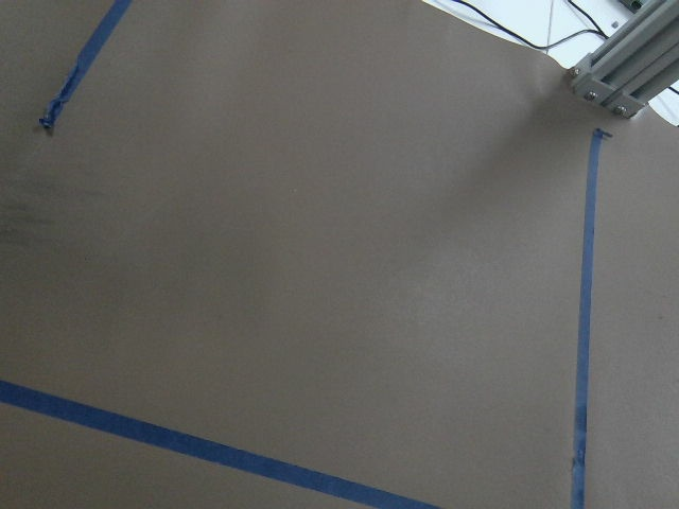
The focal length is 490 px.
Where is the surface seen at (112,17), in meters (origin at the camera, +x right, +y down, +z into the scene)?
(-0.159, -0.168, 0.344)

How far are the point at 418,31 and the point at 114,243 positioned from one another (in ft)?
1.006

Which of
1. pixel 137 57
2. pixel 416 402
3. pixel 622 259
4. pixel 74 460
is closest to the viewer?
pixel 74 460

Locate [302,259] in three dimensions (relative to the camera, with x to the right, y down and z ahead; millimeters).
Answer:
(-24, 1, 325)

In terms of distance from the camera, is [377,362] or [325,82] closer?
[377,362]

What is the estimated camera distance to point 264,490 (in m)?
0.272

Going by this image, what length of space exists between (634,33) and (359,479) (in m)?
0.398

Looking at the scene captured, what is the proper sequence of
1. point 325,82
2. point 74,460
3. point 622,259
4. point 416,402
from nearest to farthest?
1. point 74,460
2. point 416,402
3. point 325,82
4. point 622,259

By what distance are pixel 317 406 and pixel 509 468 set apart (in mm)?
131

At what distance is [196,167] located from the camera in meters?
0.325

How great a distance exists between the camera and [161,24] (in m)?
0.354

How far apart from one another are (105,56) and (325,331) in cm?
23.6

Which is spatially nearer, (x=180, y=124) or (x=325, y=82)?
(x=180, y=124)

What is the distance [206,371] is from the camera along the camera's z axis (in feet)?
0.932

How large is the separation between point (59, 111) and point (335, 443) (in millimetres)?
267

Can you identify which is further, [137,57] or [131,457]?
[137,57]

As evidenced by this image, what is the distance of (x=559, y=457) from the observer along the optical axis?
32.7cm

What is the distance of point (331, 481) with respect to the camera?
283mm

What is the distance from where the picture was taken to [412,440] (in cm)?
30.3

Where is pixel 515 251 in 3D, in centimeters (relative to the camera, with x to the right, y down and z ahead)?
(13.4, -0.4, 37.7)

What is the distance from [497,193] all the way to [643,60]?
0.563 ft

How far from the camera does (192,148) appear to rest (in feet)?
1.077

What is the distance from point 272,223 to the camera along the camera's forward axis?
1.074ft
